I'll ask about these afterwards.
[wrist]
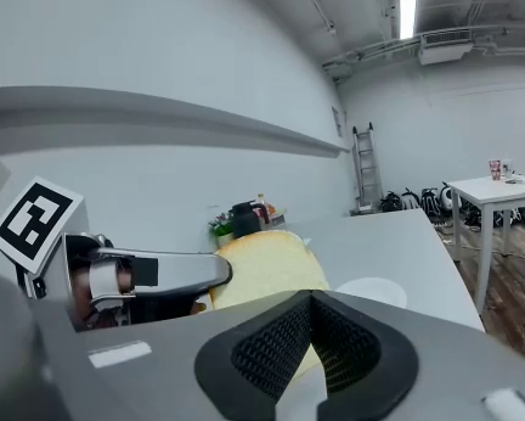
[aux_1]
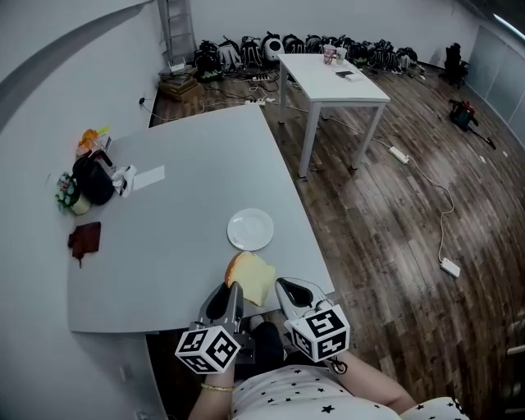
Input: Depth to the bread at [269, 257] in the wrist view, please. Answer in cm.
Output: Looks like 17 cm.
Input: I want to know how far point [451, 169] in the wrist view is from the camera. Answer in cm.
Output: Roughly 206 cm.
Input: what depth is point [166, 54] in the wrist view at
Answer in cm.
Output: The depth is 65 cm.
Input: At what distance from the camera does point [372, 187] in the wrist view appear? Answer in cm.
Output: Somewhere near 315 cm.
